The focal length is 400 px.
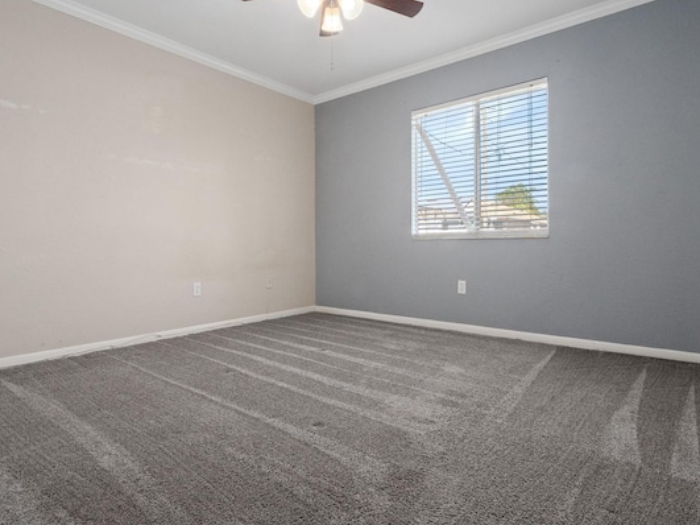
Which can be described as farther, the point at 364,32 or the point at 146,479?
the point at 364,32

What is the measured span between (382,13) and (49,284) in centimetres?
315

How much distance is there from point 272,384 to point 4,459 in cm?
115

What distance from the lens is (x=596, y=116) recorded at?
293cm

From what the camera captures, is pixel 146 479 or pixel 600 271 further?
pixel 600 271

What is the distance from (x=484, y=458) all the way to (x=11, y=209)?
3.18 meters

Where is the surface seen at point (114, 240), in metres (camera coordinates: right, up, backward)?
(-1.87, 0.18, -3.17)

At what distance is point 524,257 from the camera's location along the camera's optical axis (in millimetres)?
3325

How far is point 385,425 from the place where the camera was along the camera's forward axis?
178 cm

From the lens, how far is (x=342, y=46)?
3509 millimetres

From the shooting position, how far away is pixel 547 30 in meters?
3.12

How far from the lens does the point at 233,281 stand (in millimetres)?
4063

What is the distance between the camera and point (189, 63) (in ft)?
11.9

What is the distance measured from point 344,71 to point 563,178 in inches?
94.0

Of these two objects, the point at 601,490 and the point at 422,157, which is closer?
the point at 601,490

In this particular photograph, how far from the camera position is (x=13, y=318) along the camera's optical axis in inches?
106

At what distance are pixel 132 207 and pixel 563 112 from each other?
3.55 metres

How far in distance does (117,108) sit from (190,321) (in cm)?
190

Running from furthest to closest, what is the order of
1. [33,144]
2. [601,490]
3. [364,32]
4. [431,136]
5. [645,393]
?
[431,136], [364,32], [33,144], [645,393], [601,490]

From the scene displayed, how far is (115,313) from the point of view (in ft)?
10.5

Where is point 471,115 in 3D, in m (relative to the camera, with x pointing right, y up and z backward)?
(1.13, 1.37, -3.62)

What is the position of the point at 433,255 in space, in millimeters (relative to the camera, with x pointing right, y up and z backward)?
(813, 78, -3883)

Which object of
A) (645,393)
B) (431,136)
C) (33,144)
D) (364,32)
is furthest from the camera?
(431,136)
